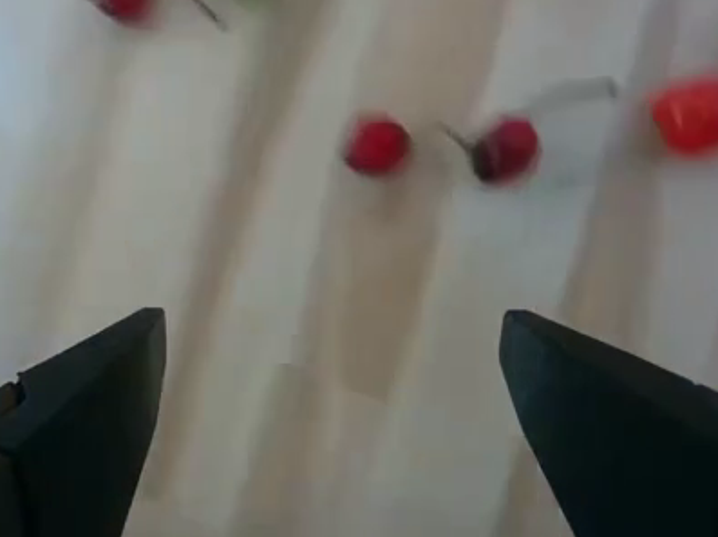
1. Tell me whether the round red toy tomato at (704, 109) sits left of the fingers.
No.
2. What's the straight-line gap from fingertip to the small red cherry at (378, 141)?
0.104 meters.
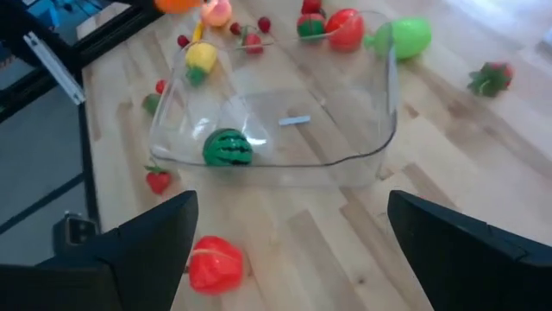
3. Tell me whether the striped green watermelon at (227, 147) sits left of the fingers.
Yes.
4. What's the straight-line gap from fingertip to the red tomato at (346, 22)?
0.349 meters.
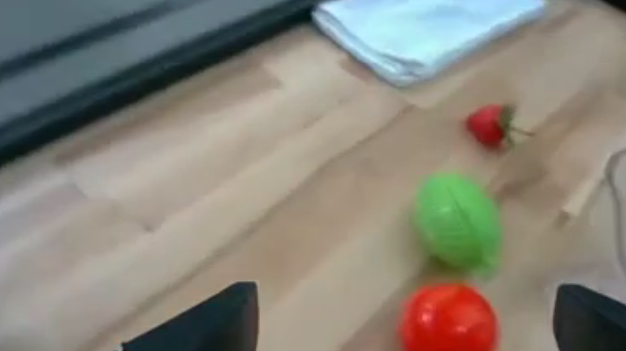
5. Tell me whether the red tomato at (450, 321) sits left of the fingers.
No.
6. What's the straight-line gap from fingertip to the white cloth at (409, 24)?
0.440 meters.
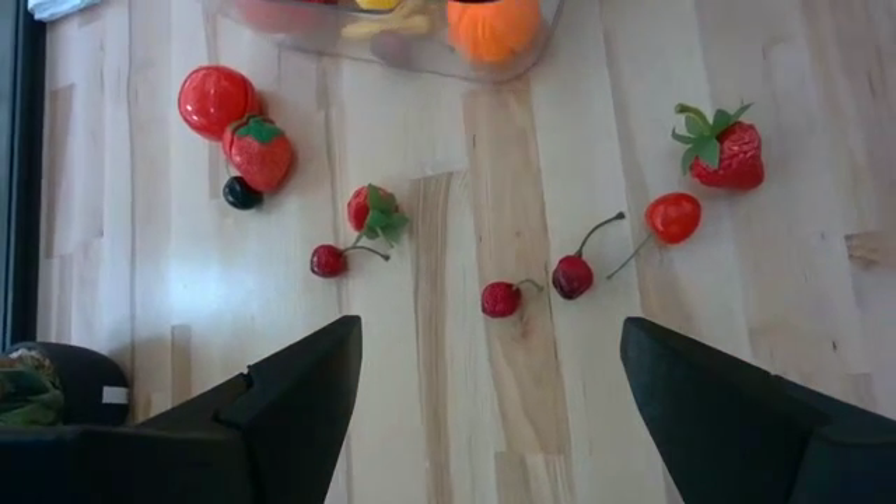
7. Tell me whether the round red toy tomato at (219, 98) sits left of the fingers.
Yes.
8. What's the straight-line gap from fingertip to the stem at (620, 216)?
0.160 meters.
